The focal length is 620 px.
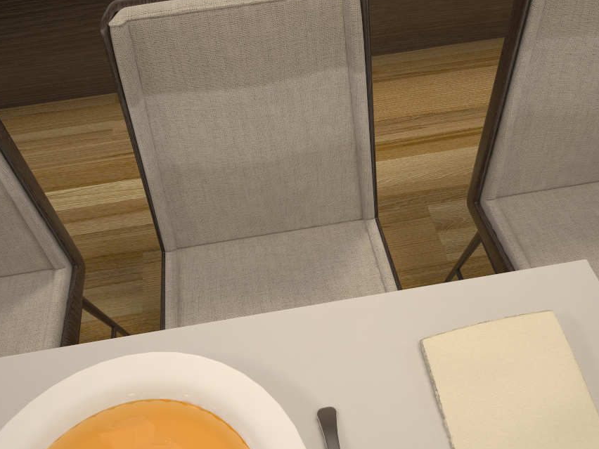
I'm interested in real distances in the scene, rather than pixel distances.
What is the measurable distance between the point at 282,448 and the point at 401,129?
1.51 m

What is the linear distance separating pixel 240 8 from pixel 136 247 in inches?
40.6

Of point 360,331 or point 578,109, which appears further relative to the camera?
point 578,109

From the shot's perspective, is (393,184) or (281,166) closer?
(281,166)

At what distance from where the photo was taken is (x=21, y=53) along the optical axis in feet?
6.51

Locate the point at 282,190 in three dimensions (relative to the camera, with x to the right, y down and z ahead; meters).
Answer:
(-0.03, -0.06, 1.06)

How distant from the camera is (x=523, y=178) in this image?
1138mm

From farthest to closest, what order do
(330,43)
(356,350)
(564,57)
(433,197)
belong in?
1. (433,197)
2. (564,57)
3. (330,43)
4. (356,350)

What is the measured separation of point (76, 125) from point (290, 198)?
1.26 m

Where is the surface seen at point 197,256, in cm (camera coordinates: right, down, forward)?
(-18, 6, 112)

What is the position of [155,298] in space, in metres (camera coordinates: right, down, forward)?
(-0.37, 0.19, 1.62)

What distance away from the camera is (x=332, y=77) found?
928mm

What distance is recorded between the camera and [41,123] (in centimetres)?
208

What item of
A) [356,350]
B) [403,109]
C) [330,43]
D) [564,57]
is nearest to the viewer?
[356,350]

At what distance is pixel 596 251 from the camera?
1058 mm

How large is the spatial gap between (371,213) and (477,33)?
53.4 inches

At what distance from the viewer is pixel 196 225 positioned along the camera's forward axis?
110 centimetres

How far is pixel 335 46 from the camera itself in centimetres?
89

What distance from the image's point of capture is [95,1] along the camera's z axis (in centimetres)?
189

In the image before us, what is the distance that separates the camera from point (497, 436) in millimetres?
580

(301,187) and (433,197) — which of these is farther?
(433,197)

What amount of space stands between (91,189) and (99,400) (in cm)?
137

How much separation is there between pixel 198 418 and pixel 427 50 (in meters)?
1.88
